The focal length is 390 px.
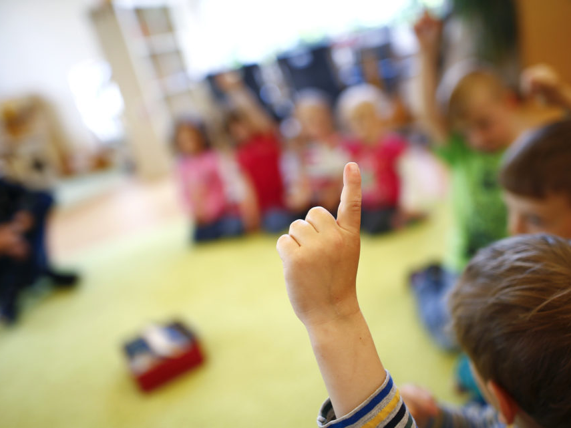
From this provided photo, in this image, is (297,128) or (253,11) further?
(253,11)

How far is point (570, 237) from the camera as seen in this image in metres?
0.66

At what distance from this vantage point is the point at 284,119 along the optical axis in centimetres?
358

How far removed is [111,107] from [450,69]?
3738mm

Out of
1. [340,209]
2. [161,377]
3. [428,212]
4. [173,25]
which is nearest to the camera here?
[340,209]

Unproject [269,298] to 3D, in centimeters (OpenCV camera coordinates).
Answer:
(-6, 30, 139)

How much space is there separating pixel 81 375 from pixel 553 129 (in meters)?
1.40

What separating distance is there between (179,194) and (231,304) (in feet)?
6.11

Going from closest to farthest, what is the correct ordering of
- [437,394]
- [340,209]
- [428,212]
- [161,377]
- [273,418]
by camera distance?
[340,209] < [273,418] < [437,394] < [161,377] < [428,212]

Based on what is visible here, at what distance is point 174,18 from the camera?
3.95m

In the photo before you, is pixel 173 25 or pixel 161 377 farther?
pixel 173 25

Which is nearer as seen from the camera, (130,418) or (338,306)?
(338,306)

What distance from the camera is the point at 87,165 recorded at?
5038mm

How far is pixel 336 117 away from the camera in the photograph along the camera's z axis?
117 inches

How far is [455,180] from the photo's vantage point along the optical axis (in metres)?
1.22

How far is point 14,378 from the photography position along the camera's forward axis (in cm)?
129

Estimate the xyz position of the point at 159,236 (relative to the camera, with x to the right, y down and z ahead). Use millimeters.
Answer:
(-750, 132, 2383)

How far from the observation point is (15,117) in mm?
4821

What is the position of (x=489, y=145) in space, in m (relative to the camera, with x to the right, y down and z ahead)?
(0.55, -0.18, 1.04)

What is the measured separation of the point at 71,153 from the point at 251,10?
10.1ft

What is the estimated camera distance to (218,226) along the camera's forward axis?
7.19 ft

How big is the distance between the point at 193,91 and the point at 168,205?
4.70 feet

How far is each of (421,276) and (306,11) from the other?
11.5 ft
